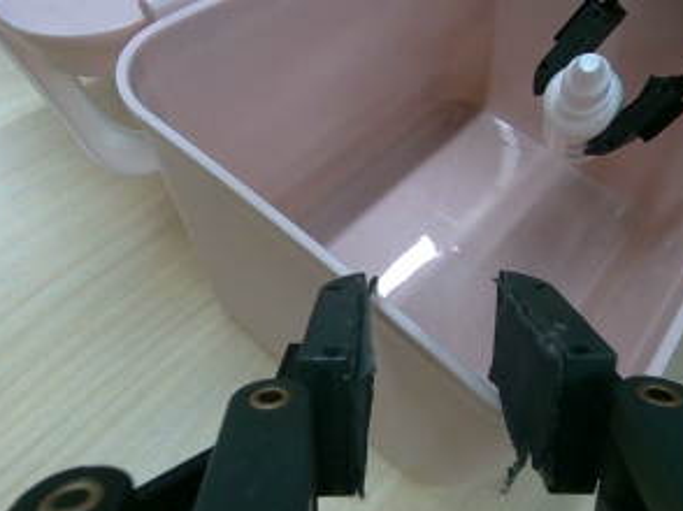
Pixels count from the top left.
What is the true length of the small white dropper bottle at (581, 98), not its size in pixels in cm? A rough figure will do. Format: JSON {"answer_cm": 4}
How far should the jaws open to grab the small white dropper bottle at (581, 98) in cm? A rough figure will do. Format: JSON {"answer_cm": 3}
